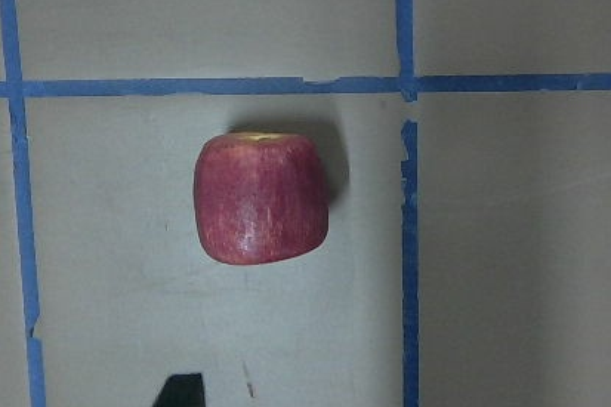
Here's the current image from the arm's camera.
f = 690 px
How far is the red apple at (259, 188) from the tool's pointing line, up or down, in the wrist camera image? Answer: Up 0.010 m
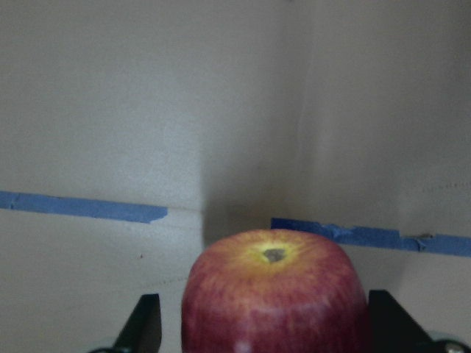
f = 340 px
How far is the red apple at (275, 290) from the tool's pointing line, up or down, in the wrist camera image? Answer: Up 0.024 m
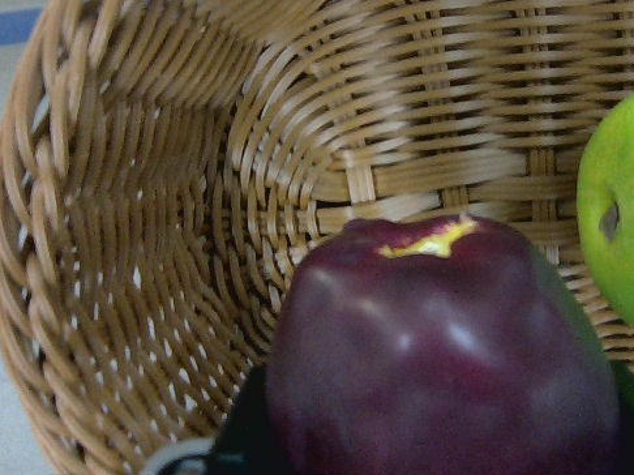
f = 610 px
How far is the red apple at (436, 354) from the tool's pointing line, up or down, in the wrist camera image? Answer: Up 0.025 m
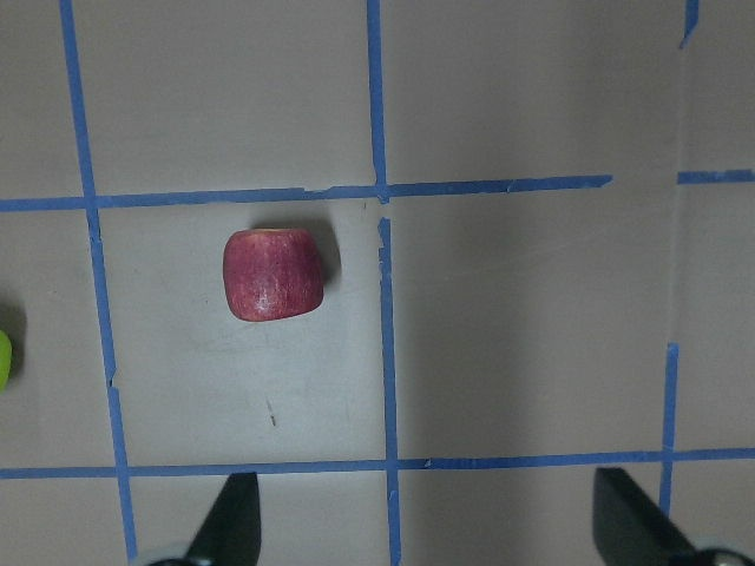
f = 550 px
How far is the red apple at (271, 265) from the tool's pointing line, up or down, in the wrist camera image? Answer: Up 0.045 m
